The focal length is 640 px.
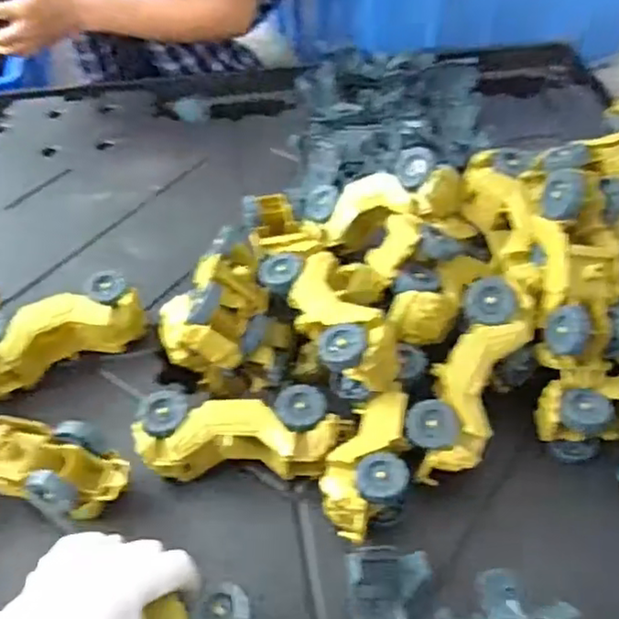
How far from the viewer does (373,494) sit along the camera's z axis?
0.46m

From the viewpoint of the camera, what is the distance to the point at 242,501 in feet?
1.71

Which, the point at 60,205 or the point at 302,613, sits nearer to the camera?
the point at 302,613

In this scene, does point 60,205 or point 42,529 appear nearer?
point 42,529

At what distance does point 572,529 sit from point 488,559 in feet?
0.23

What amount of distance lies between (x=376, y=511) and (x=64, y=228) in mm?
514

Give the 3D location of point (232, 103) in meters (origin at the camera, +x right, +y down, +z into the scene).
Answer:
(-0.109, -0.285, 0.954)

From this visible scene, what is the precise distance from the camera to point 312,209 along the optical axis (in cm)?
68.7

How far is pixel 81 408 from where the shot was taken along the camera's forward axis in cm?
57.8

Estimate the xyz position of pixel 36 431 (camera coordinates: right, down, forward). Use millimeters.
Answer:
(-220, 101, 513)

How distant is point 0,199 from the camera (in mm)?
812

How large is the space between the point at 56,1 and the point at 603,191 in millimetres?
718

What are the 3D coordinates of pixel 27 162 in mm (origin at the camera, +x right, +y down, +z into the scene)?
(-358, -181, 853)

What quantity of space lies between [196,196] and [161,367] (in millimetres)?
256

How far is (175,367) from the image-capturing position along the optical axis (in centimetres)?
61.0

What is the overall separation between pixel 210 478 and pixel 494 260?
0.31 m

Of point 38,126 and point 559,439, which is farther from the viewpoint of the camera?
point 38,126

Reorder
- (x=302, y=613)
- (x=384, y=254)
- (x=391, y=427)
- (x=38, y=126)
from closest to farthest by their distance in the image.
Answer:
(x=302, y=613) → (x=391, y=427) → (x=384, y=254) → (x=38, y=126)

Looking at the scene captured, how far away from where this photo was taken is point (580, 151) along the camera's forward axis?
56.4 centimetres

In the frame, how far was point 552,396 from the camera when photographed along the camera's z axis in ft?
1.70

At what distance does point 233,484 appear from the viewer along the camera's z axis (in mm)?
532

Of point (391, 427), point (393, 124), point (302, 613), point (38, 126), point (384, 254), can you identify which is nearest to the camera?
point (302, 613)

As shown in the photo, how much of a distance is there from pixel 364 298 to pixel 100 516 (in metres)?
0.30
